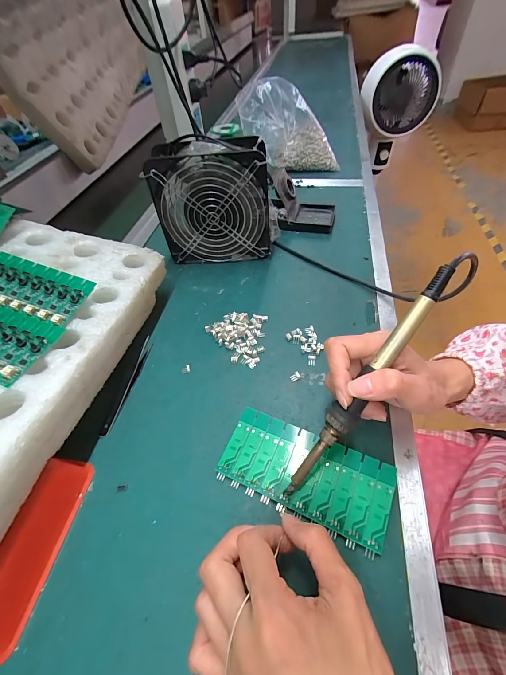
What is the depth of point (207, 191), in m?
0.395
